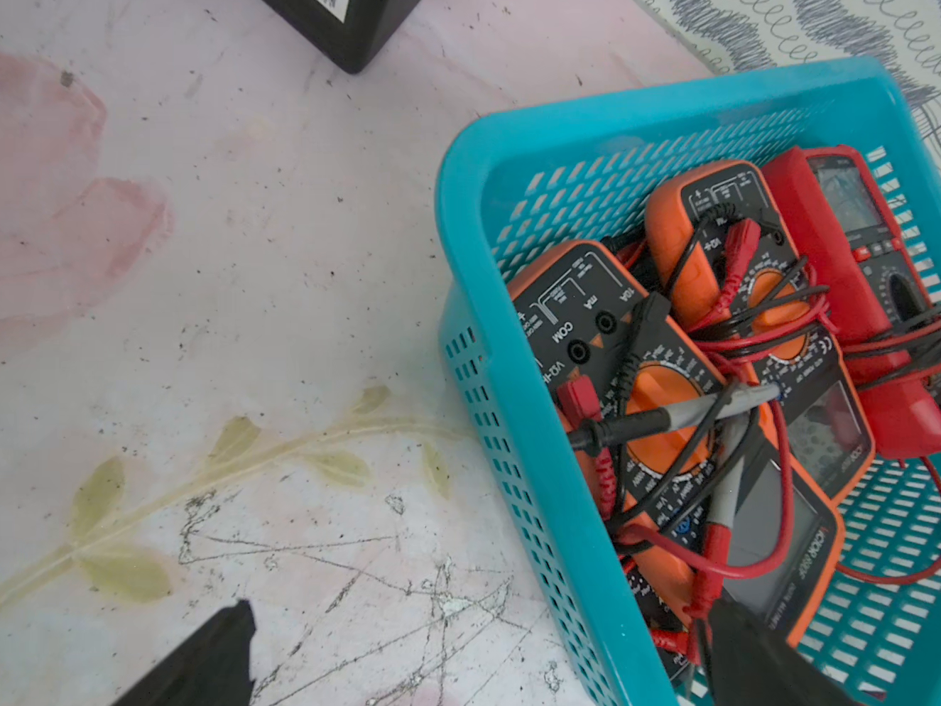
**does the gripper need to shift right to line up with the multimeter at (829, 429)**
yes

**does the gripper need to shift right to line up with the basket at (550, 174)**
yes

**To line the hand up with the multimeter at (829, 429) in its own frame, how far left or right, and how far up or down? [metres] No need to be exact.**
The gripper should go 0.18 metres to the right and 0.05 metres down.

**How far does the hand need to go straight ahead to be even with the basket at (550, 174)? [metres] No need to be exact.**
The basket at (550, 174) is 0.12 metres ahead.

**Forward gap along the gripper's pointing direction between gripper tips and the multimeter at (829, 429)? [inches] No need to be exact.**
6 inches in the pointing direction.

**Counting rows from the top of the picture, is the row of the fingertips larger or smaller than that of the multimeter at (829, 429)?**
The row number is larger for the fingertips.

